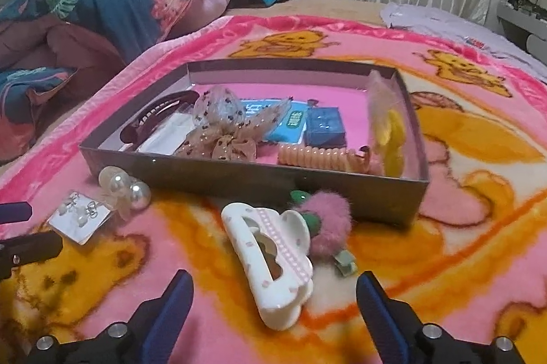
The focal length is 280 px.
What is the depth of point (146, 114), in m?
0.26
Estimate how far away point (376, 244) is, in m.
0.17
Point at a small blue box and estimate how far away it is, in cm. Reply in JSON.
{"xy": [325, 128], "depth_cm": 21.4}
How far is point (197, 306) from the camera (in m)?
0.14
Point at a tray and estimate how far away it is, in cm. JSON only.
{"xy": [380, 199], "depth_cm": 16.4}
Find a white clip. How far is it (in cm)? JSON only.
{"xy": [266, 239], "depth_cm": 14.7}
